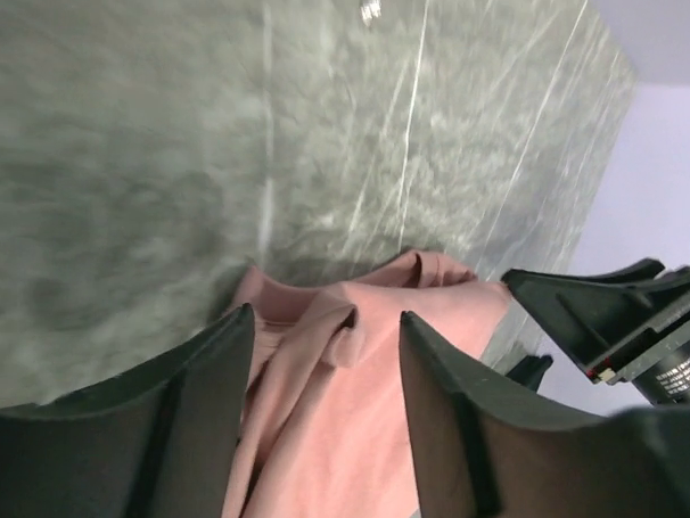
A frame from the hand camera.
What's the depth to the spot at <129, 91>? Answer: 130 mm.
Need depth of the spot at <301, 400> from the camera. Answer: 196 mm.
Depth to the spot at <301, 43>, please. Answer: 170 mm.
